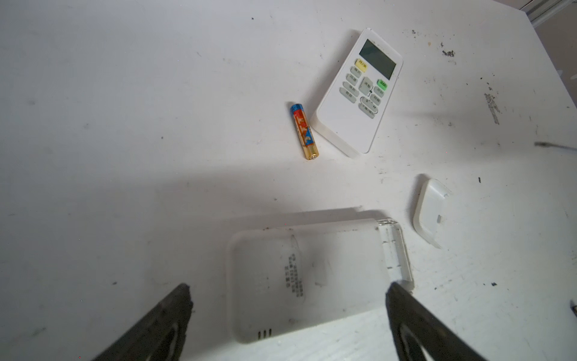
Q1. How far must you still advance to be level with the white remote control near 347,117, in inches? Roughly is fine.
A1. 4

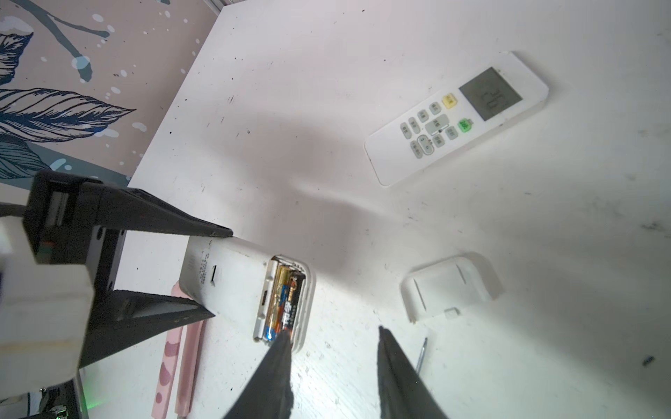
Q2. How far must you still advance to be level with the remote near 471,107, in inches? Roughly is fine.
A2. 5

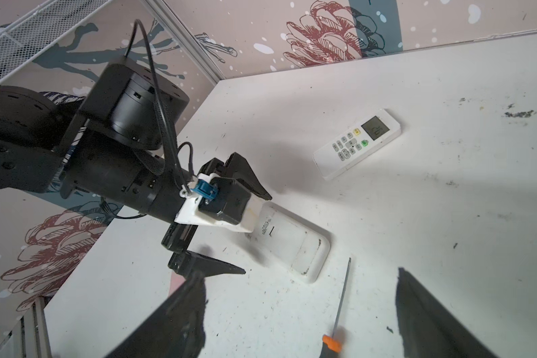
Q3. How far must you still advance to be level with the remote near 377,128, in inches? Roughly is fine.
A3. 10

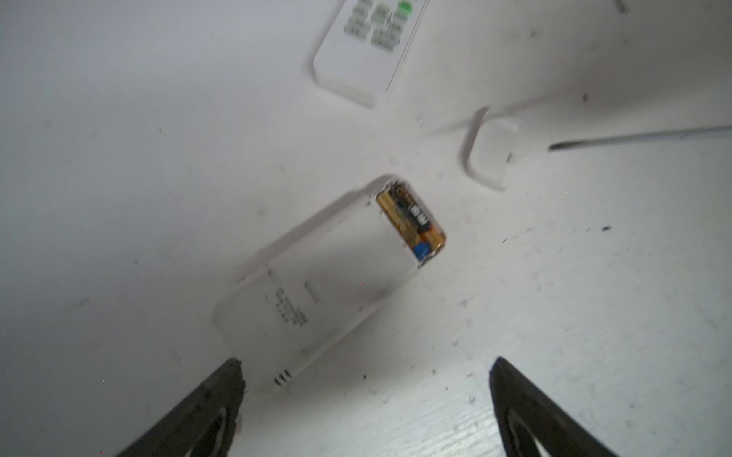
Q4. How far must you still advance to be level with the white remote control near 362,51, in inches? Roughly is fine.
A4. 6

